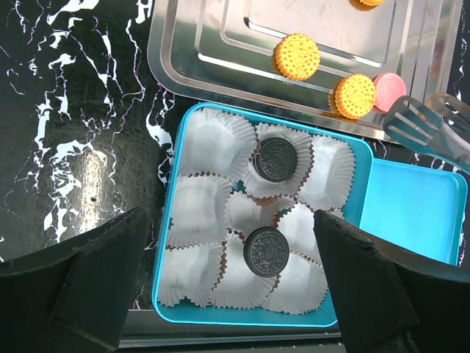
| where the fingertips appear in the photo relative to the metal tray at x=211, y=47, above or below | Below. |
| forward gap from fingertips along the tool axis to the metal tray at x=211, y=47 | 19.9 centimeters. |
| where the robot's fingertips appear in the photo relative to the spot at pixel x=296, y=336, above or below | Above. |
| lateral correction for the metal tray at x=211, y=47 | Left. |
